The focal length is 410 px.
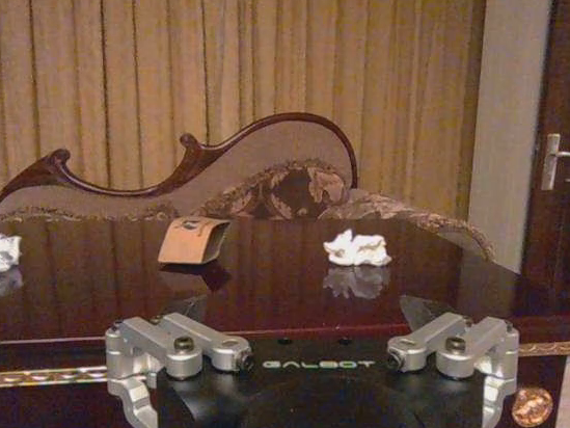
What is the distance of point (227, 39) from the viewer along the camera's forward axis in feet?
7.51

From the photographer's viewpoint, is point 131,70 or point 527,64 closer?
point 527,64

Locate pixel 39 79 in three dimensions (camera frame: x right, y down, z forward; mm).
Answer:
(-1337, -734, 2187)

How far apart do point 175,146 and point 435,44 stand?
1.71 meters

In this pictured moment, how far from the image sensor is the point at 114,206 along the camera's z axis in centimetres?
178.9

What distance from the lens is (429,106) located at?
2.56m

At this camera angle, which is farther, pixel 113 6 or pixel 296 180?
pixel 113 6

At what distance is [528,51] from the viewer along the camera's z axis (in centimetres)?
179.4

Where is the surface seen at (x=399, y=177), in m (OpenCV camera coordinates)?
(0.740, -0.239, 2.625)

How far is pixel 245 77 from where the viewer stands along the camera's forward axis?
233.8 centimetres

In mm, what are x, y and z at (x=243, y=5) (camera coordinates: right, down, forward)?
(-235, -1183, 2280)

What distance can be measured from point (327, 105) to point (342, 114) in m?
0.11

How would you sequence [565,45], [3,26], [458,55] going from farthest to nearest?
[458,55] > [3,26] > [565,45]

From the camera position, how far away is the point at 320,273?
48.2 centimetres

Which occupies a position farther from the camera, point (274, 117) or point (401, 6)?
point (401, 6)

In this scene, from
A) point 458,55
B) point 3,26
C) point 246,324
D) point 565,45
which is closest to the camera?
point 246,324

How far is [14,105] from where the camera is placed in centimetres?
219.6

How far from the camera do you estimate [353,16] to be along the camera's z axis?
2391 millimetres

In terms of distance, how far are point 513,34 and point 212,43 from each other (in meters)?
1.55

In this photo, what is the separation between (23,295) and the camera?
39.9cm

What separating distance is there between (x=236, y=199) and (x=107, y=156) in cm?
108.1

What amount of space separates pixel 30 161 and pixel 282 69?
153.3 centimetres

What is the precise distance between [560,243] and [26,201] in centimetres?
233.1
